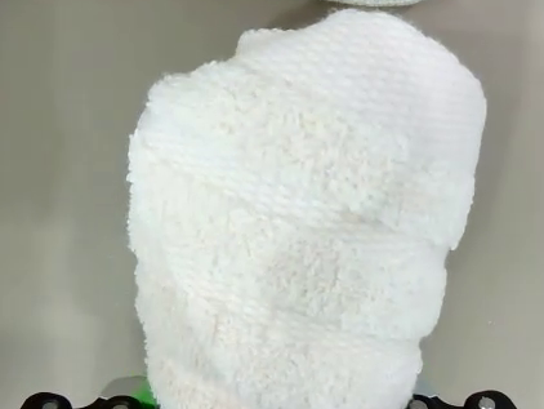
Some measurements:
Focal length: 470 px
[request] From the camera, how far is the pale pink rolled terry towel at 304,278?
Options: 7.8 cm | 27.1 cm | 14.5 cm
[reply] 7.8 cm
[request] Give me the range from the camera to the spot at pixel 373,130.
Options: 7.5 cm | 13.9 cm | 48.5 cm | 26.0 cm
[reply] 7.5 cm
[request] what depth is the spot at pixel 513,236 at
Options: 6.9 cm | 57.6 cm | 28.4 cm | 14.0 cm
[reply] 14.0 cm
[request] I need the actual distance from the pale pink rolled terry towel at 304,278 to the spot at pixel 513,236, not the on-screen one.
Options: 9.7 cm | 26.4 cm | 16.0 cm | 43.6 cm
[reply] 9.7 cm
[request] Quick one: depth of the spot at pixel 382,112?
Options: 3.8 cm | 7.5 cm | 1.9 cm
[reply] 7.5 cm
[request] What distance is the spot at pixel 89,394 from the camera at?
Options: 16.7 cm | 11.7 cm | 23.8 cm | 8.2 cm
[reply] 16.7 cm
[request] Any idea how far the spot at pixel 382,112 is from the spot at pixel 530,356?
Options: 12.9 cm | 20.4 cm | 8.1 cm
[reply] 12.9 cm
